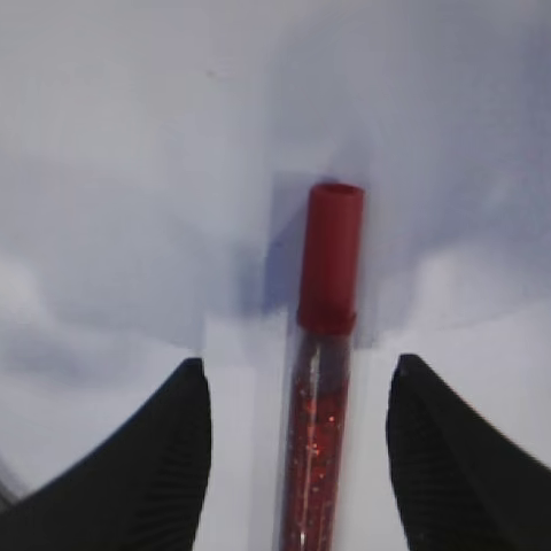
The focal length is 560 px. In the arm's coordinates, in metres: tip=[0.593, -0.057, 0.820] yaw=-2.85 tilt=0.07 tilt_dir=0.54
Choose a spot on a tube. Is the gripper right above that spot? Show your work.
Tube: pixel (317, 447)
Spot straight below the gripper: (298, 334)
Offset right in the picture ≈ 0.005 m
Offset up in the picture ≈ -0.029 m
Picture right, in the arm's axes = (cos(yaw), sin(yaw)) = (cos(-2.85), sin(-2.85)) = (-0.958, -0.287)
Picture up, in the arm's axes = (-sin(yaw), cos(yaw)) = (0.287, -0.958)
Move = offset right · picture right + offset up · picture up = 0.005 · (-0.958, -0.287) + (-0.029) · (0.287, -0.958) = (-0.013, 0.026) m
Target = tip + move = (0.593, -0.057) + (-0.013, 0.026) = (0.580, -0.031) m
Distance to move = √((-0.013)² + 0.026²) = 0.029 m
Lined up (within 0.02 m)? 0.029 ≥ 0.02, so no
